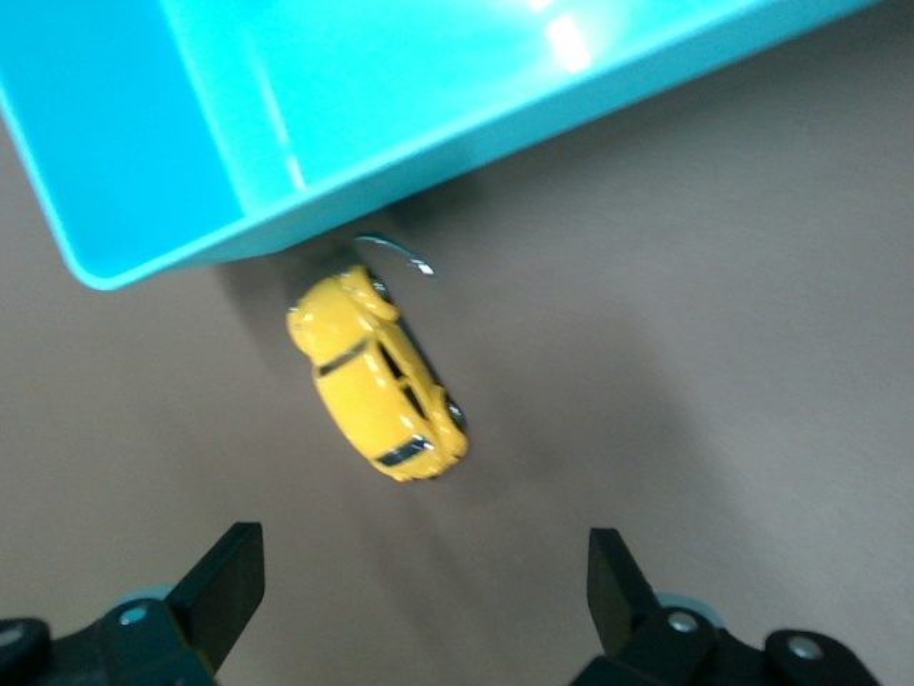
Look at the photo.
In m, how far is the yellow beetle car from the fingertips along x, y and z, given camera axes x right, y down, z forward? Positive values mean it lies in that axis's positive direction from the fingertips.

(-0.027, -0.044, 0.084)

